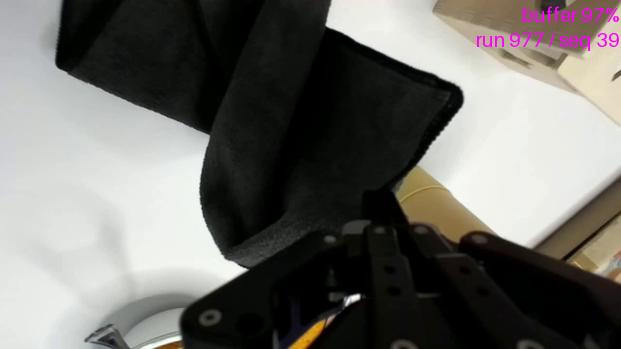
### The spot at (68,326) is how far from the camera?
34.5cm

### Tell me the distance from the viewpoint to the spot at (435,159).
42.1cm

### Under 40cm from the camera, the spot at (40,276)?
yes

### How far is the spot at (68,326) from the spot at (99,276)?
6.8cm

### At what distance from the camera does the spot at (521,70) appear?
34.9cm

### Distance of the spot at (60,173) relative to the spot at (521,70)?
41.5cm

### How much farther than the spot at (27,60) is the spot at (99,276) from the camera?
10.4cm

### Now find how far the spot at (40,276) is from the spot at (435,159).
41.0cm

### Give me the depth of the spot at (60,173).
26.9cm

